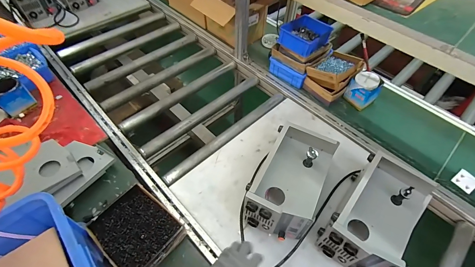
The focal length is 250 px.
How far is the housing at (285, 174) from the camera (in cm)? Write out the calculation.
Edges: (309, 130), (268, 233)
True size ≈ 31.7 cm
Size in the image = √((309 − 268)² + (233 − 130)²) = 111 px
Distance from the camera = focal length × true size ÷ size in the image = 250 × 31.7 ÷ 111 = 71.4 cm
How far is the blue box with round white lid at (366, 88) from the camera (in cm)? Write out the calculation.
Edges: (377, 74), (350, 104)
True size ≈ 15.6 cm
Size in the image = √((377 − 350)² + (104 − 74)²) = 40 px
Distance from the camera = focal length × true size ÷ size in the image = 250 × 15.6 ÷ 40 = 97.5 cm
